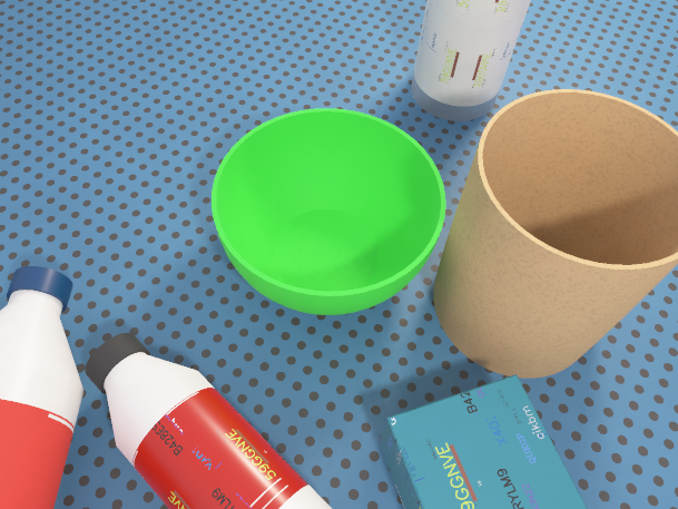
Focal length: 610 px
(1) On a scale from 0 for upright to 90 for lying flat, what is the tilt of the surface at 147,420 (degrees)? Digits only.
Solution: 71
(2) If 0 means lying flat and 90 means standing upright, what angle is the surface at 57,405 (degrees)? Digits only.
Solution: 68
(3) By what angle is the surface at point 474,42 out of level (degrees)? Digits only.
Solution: 90
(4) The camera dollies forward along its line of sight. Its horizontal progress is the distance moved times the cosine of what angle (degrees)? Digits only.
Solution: 58
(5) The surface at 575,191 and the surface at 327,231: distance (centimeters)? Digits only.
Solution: 14.7
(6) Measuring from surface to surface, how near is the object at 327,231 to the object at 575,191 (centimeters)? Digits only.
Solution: 0.5
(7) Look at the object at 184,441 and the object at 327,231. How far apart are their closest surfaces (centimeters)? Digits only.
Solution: 5.1
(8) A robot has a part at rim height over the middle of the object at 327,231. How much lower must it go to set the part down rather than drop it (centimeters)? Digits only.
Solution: 6.0
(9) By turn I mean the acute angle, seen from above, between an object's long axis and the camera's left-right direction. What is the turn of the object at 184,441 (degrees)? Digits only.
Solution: 43
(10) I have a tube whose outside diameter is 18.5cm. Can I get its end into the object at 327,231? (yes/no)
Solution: no
